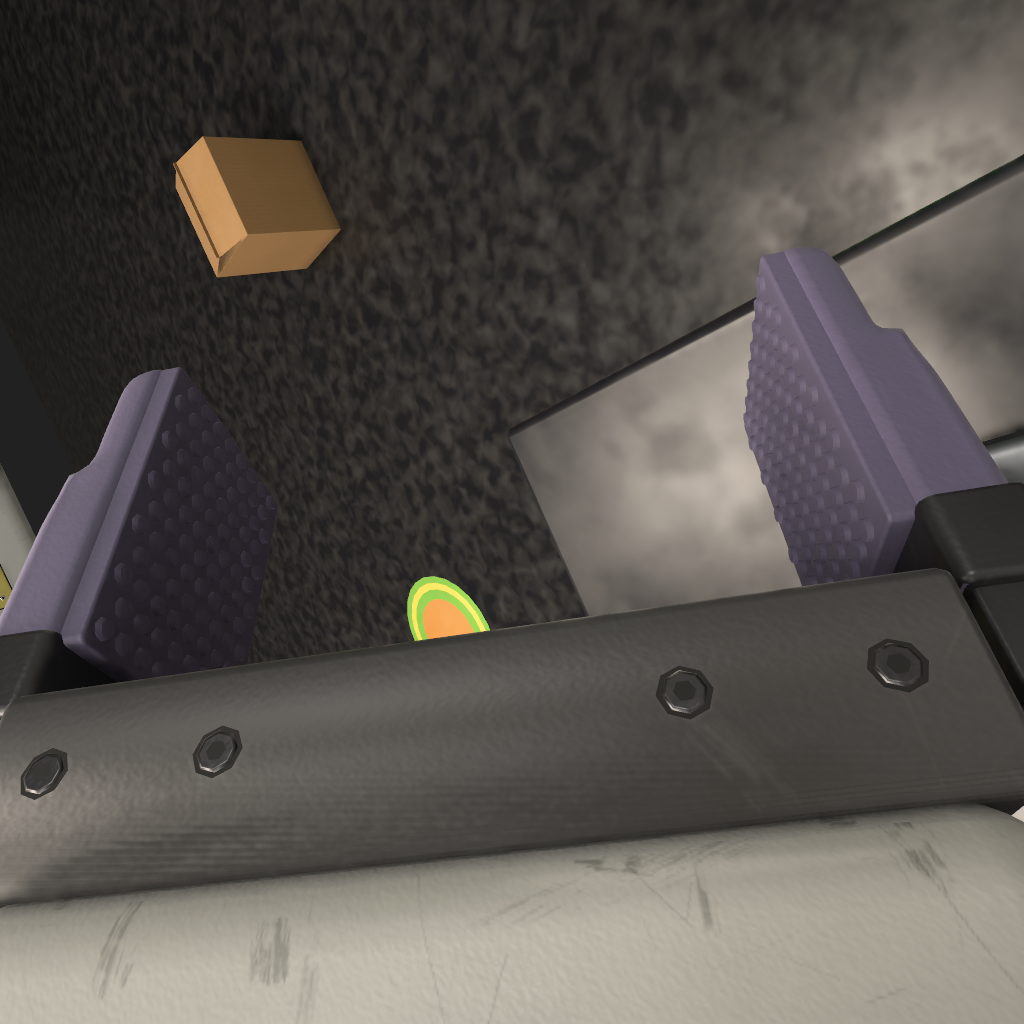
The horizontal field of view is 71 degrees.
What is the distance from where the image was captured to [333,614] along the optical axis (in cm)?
247.0

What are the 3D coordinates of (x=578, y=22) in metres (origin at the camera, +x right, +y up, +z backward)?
(0.114, 0.842, -1.235)

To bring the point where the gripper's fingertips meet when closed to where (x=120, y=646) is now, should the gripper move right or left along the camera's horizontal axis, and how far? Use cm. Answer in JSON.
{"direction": "left", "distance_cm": 4.6}

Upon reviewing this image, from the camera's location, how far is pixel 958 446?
0.080 meters

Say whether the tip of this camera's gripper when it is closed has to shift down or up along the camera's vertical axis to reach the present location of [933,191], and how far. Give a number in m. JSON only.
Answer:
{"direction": "up", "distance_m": 0.419}

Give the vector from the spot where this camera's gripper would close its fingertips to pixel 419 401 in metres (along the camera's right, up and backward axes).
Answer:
(-0.229, 0.260, -1.692)

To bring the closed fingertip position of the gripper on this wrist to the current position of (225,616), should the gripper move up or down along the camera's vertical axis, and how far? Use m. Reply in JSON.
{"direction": "down", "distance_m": 0.038}

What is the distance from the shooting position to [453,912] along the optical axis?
0.055m

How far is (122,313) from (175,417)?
3146mm

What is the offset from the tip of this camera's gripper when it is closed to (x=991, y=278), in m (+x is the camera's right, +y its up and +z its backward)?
(0.140, 0.045, -0.071)

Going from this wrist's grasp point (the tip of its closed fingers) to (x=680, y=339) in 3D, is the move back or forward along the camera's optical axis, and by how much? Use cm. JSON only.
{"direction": "forward", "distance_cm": 14.1}

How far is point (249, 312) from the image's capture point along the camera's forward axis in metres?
2.203

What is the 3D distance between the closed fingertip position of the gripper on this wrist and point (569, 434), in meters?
0.191

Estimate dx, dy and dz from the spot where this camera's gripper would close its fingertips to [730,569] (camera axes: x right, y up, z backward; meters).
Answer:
(0.092, -0.044, -0.157)

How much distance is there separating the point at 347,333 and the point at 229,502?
6.224ft

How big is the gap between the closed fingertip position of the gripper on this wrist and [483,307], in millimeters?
1516

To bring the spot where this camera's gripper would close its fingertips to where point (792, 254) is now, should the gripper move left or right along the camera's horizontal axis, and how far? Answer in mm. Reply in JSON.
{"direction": "right", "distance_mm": 47}

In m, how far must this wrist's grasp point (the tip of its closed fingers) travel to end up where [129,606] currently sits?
0.066

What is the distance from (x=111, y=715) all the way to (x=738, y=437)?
23.5 cm

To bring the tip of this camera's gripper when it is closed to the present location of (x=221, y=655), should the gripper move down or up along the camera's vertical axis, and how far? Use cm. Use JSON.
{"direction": "down", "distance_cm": 4.4}
